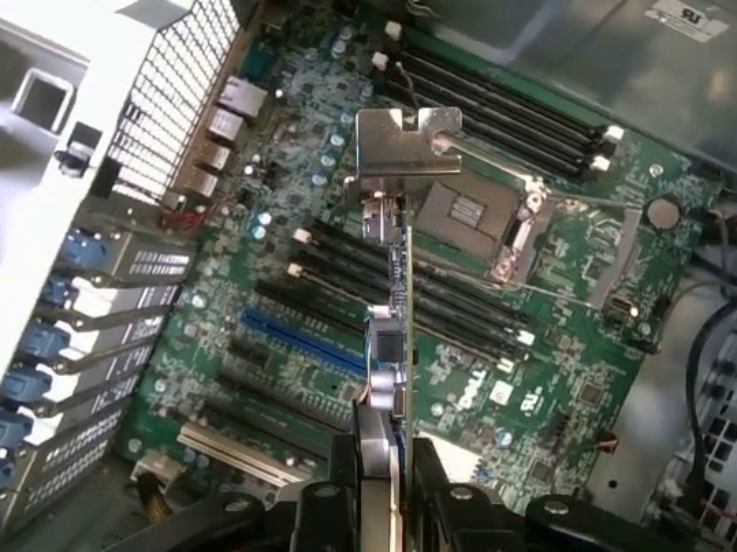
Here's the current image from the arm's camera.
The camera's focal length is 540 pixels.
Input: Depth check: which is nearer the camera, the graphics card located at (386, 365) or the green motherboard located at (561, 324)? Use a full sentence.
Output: Of the graphics card located at (386, 365) and the green motherboard located at (561, 324), the lower depth value goes to the graphics card.
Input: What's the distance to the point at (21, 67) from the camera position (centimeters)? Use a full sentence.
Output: The camera is separated from the point at (21, 67) by 34.3cm.
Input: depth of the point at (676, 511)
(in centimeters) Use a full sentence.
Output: Seen from the camera, the point at (676, 511) lies at a depth of 29.8cm.
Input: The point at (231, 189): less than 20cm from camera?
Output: no
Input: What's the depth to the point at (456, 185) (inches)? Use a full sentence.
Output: The distance from the camera to the point at (456, 185) is 13.2in.
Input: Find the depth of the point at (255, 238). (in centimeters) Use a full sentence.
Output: Relative to the camera, the point at (255, 238) sits at a depth of 33.3cm.
